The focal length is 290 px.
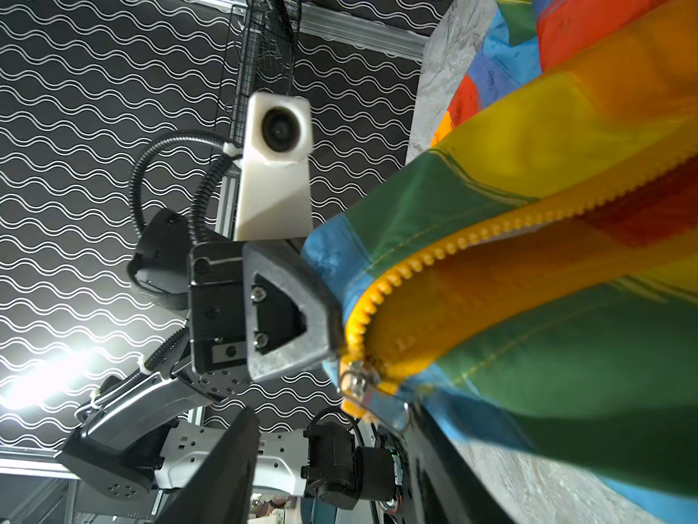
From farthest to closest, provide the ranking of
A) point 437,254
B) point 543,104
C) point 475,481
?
point 543,104 → point 437,254 → point 475,481

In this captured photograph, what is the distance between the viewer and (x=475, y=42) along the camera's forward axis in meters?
0.430

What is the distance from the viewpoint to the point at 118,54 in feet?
1.957

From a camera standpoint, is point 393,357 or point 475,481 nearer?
point 475,481

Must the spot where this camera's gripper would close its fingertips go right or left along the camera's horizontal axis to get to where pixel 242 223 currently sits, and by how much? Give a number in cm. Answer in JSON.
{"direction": "left", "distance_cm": 5.7}

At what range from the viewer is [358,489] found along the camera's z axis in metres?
0.416

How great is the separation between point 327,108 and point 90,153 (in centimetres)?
53.1

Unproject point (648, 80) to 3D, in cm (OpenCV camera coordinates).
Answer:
(10.3, -5.9, 10.6)

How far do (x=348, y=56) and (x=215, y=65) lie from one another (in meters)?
0.307

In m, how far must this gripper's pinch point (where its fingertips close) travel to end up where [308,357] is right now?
0.020

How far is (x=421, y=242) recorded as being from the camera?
0.293 ft

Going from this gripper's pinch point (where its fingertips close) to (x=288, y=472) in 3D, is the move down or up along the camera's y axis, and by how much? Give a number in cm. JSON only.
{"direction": "down", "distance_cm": 21.3}

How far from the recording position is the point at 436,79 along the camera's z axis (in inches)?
21.73

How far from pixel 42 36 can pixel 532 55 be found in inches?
35.70

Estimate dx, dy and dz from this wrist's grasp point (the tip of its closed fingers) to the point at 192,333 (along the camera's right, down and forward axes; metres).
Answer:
(-0.075, -0.013, 0.053)

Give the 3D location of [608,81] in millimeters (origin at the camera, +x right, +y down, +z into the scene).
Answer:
(92, -60, 108)

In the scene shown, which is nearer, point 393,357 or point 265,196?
point 393,357

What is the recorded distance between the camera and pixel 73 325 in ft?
2.019

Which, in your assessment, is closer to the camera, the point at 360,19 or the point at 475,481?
the point at 475,481

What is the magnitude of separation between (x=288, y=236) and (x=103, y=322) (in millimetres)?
694

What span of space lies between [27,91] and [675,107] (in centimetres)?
95.6

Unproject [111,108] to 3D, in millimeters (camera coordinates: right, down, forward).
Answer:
(-520, -314, 600)

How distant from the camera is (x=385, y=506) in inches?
16.95

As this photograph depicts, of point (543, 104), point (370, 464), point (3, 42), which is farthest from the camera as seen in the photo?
point (3, 42)

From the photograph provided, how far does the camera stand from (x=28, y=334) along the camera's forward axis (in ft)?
1.970

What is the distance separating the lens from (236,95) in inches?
25.08
